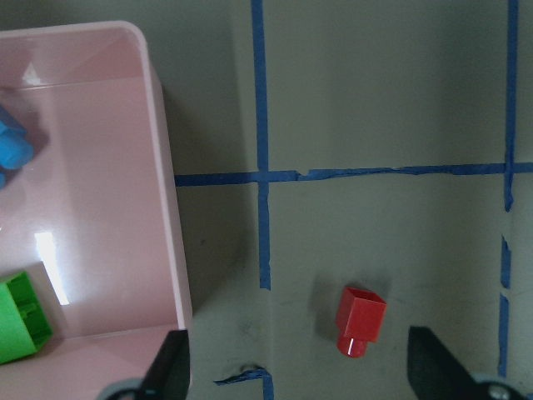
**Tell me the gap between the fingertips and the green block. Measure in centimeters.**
Around 25.7 centimeters

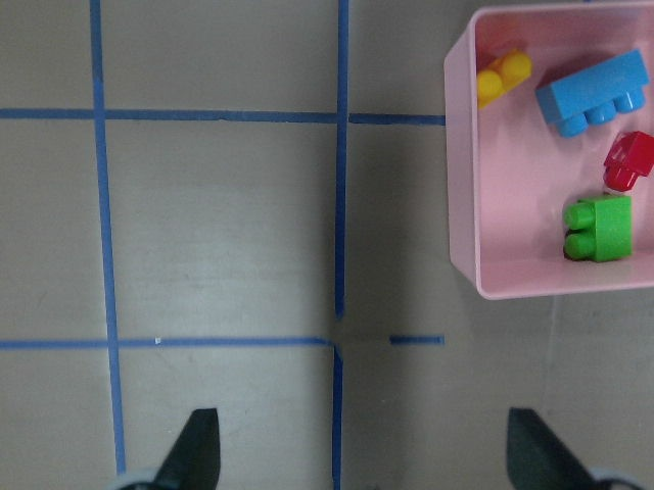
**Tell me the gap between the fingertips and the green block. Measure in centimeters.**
Around 41.5 centimeters

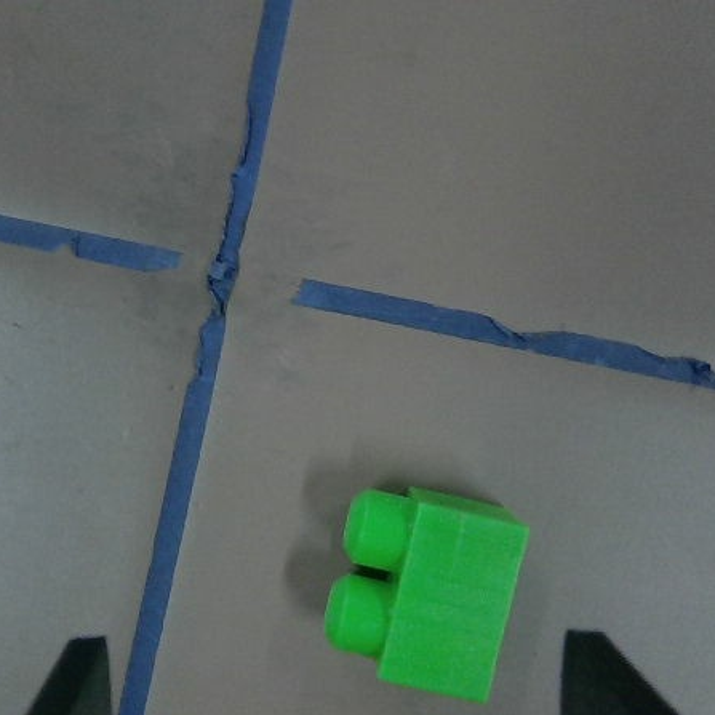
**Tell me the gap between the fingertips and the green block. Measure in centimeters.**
Around 9.7 centimeters

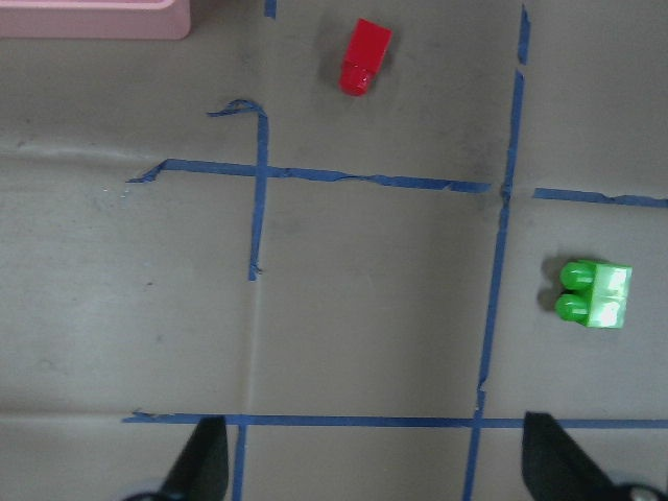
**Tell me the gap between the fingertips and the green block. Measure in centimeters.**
Around 38.3 centimeters

